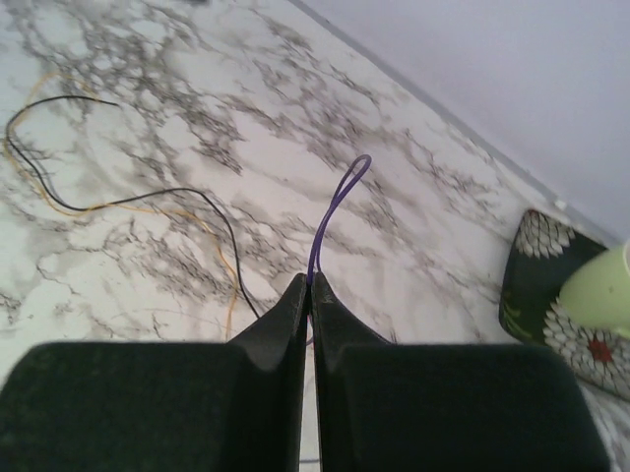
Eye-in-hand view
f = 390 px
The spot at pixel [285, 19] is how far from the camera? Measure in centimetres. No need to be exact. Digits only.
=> 64
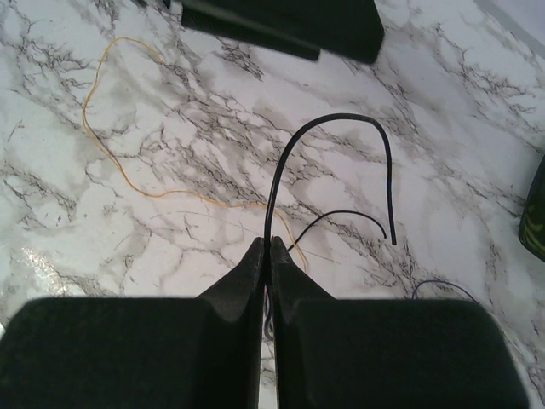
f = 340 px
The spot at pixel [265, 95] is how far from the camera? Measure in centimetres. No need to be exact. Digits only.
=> 41
